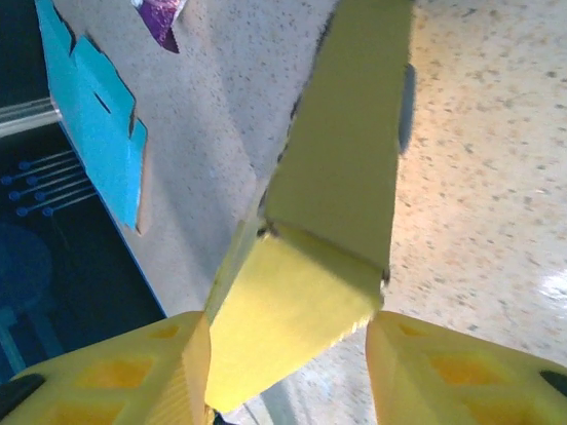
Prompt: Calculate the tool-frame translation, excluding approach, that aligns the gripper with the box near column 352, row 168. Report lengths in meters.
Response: right 0.016m; up 0.030m

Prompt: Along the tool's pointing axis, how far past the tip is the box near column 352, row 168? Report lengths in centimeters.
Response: around 2.5cm

